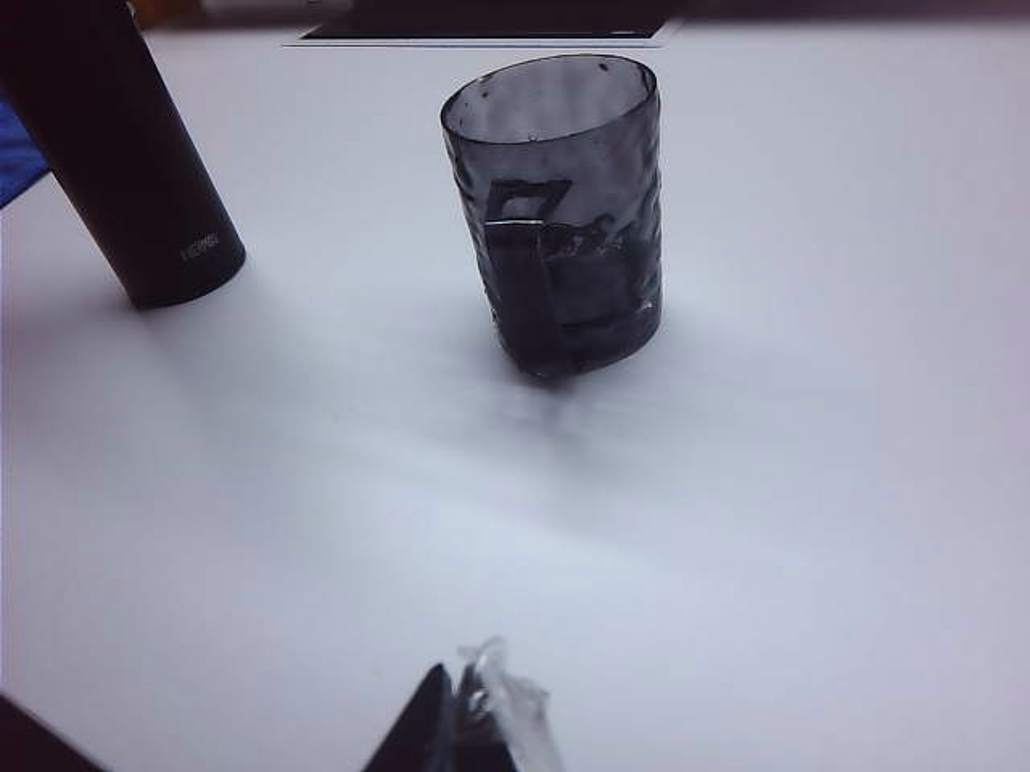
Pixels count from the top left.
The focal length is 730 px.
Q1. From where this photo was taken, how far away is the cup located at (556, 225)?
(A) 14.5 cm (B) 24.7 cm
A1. B

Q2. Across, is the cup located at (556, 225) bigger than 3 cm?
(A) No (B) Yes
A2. B

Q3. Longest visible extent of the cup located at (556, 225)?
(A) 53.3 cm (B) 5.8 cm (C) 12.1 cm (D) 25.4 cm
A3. C

